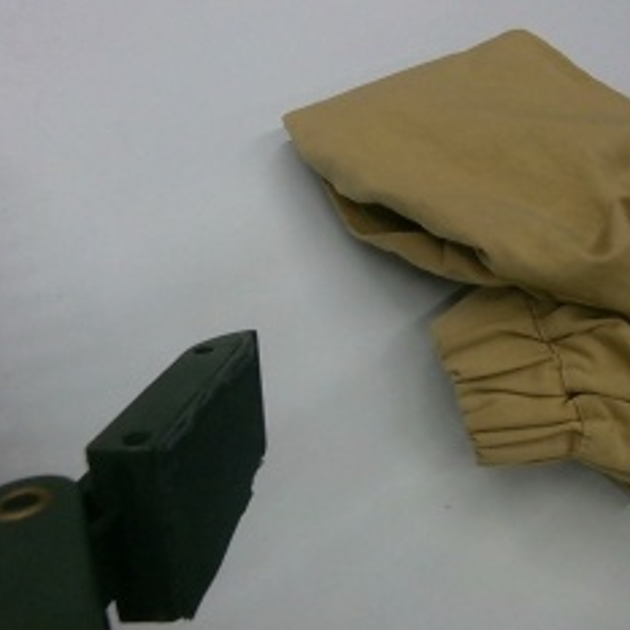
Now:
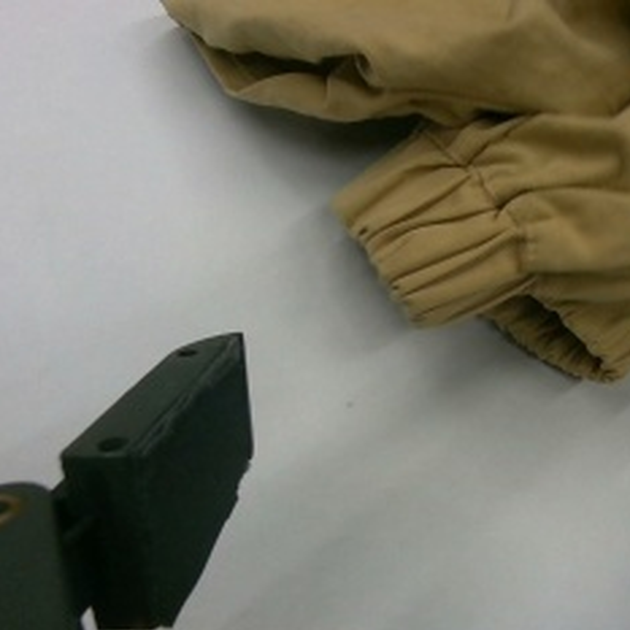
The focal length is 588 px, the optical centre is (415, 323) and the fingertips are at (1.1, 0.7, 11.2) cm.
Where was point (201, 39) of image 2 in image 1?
[331, 185]
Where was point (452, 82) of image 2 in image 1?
[556, 285]
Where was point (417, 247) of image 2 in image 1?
[497, 413]
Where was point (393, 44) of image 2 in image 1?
[511, 249]
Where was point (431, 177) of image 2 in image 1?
[520, 342]
